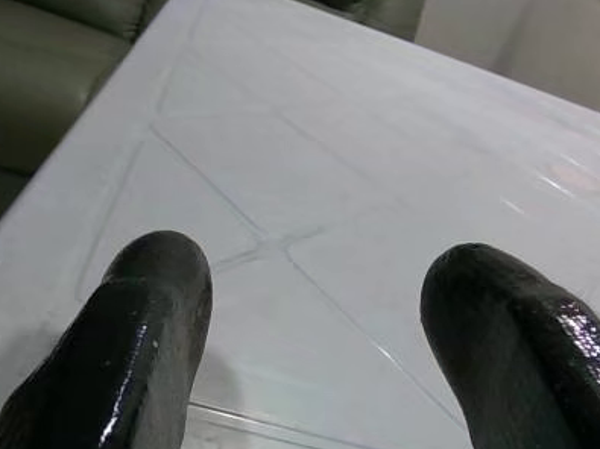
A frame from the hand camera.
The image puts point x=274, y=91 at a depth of 17.9 inches.
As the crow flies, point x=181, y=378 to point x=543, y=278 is 2.1 inches.
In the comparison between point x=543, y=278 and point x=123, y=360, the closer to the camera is point x=123, y=360.
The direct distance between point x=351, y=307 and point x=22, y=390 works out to 7.4 inches.
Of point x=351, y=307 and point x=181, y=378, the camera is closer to point x=181, y=378.
